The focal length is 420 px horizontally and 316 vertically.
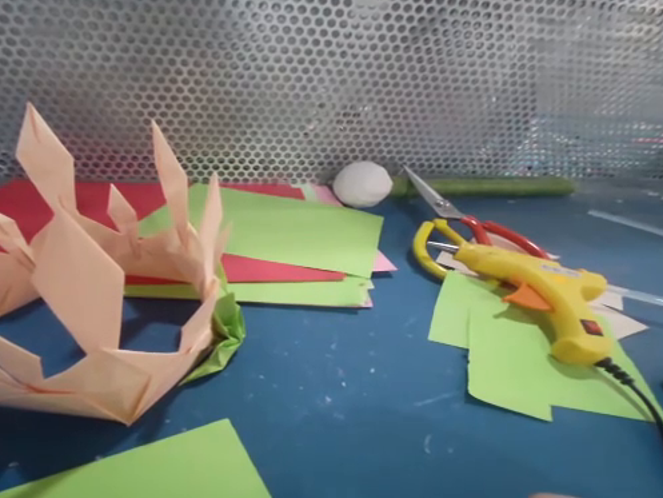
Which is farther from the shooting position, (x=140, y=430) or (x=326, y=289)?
(x=326, y=289)

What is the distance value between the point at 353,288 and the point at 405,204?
21.8 cm

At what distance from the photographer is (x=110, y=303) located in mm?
138

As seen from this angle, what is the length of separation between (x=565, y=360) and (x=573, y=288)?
7.0 cm

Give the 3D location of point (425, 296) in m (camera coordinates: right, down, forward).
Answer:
(0.067, 0.047, 0.320)

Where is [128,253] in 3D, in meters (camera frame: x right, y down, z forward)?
(-0.136, 0.004, 0.270)

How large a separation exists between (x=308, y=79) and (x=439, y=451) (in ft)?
1.339

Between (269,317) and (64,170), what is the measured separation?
166mm

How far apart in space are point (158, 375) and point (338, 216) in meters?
0.284

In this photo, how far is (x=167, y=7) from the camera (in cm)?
34.7

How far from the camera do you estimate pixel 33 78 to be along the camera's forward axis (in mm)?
350

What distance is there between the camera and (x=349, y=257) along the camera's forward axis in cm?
34.6

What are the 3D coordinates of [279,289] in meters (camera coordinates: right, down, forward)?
(-0.037, 0.038, 0.294)

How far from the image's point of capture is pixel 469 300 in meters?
0.320

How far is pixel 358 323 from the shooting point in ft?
0.921

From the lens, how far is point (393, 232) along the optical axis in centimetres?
41.1

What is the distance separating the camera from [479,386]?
24.3cm

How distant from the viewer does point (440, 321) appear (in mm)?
294

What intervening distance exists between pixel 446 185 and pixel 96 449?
45.5cm
